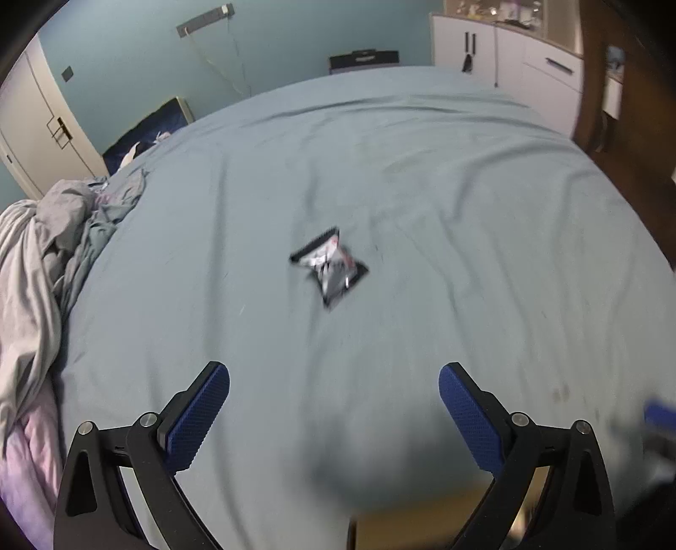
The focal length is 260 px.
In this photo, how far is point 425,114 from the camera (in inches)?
15.98

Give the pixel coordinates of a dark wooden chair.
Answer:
(625, 127)

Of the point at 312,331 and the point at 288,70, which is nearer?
the point at 312,331

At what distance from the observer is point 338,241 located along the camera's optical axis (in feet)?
0.791

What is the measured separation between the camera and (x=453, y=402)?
0.093 metres

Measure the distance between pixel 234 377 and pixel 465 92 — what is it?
76.7cm

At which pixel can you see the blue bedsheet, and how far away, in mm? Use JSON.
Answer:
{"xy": [423, 191], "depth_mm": 301}

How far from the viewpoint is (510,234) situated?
0.834ft

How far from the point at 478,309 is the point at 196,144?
67.3 centimetres

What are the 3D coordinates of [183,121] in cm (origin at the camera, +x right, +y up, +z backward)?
(-90.0, 98.9, -111.6)

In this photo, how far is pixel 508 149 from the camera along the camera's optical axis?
0.326 meters

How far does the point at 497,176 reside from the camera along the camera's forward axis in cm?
30.1

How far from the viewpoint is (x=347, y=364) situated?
0.218 meters

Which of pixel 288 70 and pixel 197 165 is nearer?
pixel 197 165

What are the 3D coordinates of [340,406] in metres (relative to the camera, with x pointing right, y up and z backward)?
(0.005, -0.097, -0.201)

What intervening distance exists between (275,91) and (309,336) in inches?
29.83

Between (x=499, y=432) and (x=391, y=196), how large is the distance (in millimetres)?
292

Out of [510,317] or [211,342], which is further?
[211,342]

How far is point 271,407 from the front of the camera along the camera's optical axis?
206mm
